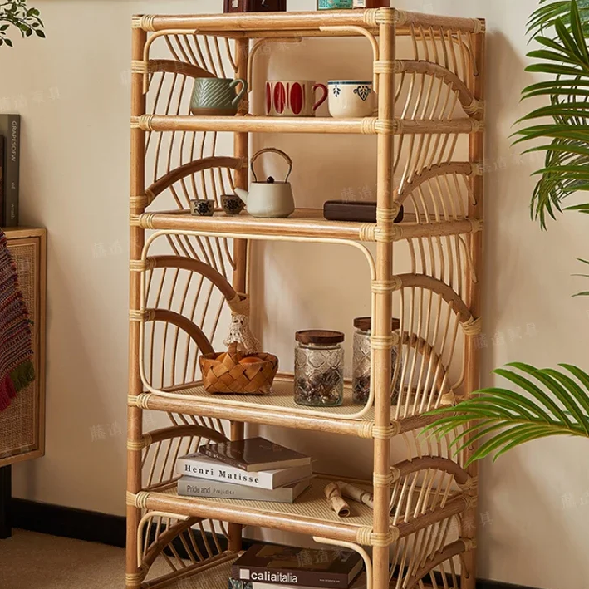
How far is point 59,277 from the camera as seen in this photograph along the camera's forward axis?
10.3 feet

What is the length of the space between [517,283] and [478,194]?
0.74 feet

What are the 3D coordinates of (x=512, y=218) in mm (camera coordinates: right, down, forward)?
(496, -172, 2531)

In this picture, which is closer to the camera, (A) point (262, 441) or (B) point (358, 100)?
(B) point (358, 100)

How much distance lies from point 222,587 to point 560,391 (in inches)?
50.0

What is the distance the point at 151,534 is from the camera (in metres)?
3.02

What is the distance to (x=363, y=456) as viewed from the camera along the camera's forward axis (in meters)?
2.75

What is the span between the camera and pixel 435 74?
2.30m

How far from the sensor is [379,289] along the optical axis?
219 centimetres

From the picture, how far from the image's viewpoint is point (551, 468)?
255cm

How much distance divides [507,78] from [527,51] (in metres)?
0.07

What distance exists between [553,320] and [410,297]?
342 millimetres

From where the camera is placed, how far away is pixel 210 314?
293cm

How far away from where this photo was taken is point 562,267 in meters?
2.49

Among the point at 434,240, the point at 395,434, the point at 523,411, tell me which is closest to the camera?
the point at 523,411

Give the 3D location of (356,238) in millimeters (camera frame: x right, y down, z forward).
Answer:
(125, -112, 2229)

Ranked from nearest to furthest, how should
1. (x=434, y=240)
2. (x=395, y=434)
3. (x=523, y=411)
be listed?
(x=523, y=411) < (x=395, y=434) < (x=434, y=240)

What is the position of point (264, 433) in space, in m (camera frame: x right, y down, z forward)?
(-0.08, 0.36, 2.89)

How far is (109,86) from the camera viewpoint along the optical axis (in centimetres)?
299

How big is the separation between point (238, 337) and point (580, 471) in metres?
0.85

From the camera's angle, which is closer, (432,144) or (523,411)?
(523,411)

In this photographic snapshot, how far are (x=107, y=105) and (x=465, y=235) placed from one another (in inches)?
42.2

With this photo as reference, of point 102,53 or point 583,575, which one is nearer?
point 583,575
